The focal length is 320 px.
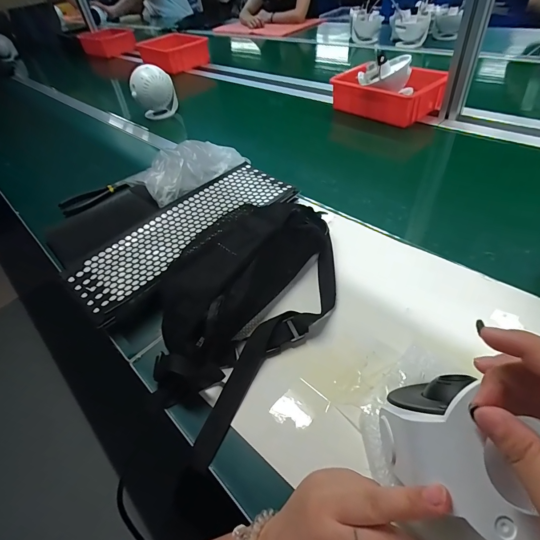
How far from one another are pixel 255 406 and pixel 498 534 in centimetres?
21.7

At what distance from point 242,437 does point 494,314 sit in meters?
0.324

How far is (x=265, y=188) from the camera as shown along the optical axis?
57.4cm

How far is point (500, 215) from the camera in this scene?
0.868 meters

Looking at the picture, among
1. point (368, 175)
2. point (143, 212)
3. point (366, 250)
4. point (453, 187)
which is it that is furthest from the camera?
point (368, 175)

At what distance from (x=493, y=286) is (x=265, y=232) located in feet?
0.988

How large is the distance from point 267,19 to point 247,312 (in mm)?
1734

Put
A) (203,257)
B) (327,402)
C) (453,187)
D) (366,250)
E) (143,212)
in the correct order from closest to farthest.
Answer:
(327,402), (203,257), (366,250), (143,212), (453,187)

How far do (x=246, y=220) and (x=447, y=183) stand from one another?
66.8 centimetres

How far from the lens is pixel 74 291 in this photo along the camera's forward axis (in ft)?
1.480

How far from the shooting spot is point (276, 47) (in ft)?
5.749

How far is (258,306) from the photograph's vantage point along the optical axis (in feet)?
1.363

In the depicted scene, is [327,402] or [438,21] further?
[438,21]

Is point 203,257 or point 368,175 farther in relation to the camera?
point 368,175

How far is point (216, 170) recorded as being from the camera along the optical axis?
60.6 centimetres

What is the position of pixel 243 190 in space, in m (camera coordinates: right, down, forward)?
(-0.047, -0.142, 0.578)

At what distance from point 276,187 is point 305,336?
0.294m

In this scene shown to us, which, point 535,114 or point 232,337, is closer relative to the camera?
point 232,337

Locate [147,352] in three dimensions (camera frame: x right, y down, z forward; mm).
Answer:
(-152, 102, 405)

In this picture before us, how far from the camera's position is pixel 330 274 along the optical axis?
446 mm

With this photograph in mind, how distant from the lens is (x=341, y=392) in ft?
1.132

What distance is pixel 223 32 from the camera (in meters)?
1.566

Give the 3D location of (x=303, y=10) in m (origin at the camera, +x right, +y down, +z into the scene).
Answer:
(0.157, -1.214, 1.522)
